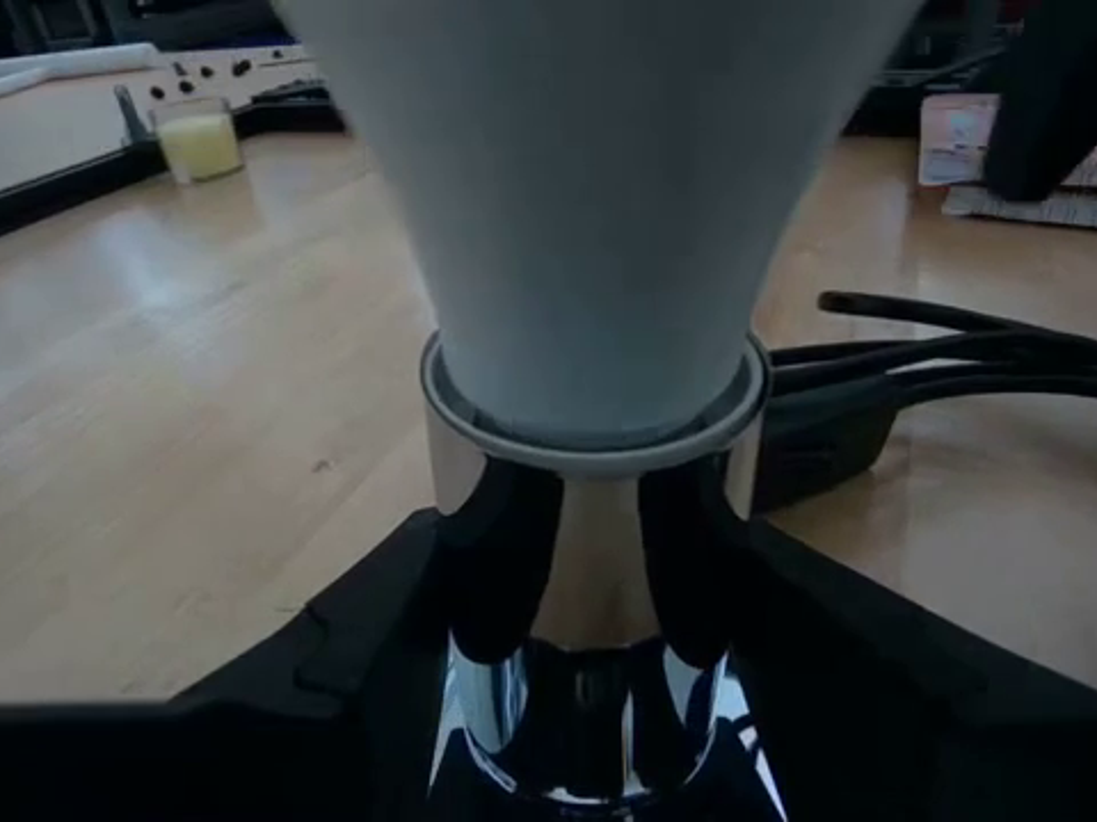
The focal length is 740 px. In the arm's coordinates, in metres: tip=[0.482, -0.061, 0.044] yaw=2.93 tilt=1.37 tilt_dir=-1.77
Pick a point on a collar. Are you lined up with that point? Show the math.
Collar: at (593, 423)
Spot straight below the gripper: (586, 731)
Offset right in the image ≈ -0.001 m
Offset up in the image ≈ -0.019 m (measured in the arm's xy plane; from this camera angle, the point appears above the landing spot)
Image right, in the arm's axes = (cos(yaw), sin(yaw)) = (cos(2.93), sin(2.93)) = (-0.978, 0.210)
Image up, in the arm's axes = (-sin(yaw), cos(yaw)) = (-0.210, -0.978)
Move = offset right × image right + offset up × image up = -0.001 × (-0.978, 0.210) + (-0.019) × (-0.210, -0.978) = (0.005, 0.018) m
Target = tip + move = (0.482, -0.061) + (0.005, 0.018) = (0.487, -0.043) m
Length of the move = √(0.005² + 0.018²) = 0.019 m
Lined up (within 0.02 m)? 0.019 < 0.02, so yes
